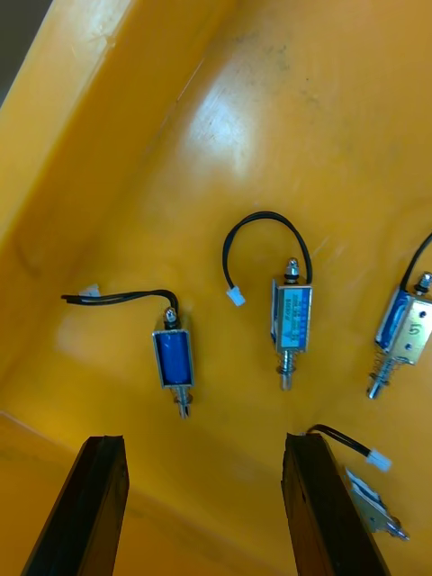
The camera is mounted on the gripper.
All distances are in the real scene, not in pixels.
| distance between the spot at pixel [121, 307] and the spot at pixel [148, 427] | 66 mm |
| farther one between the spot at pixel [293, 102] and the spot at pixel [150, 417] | the spot at pixel [150, 417] |
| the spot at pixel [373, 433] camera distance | 177 mm |
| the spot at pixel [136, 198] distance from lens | 150 mm |
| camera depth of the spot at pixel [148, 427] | 180 mm |
